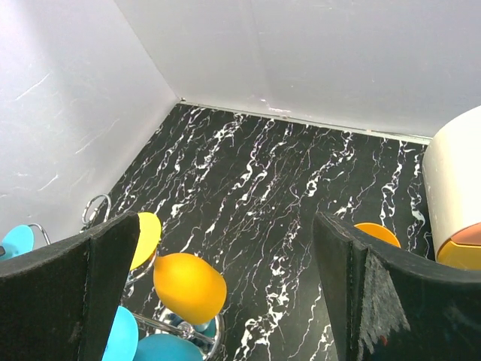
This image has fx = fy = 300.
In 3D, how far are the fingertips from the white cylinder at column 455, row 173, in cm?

The white cylinder at column 455, row 173 is 36.9 cm away.

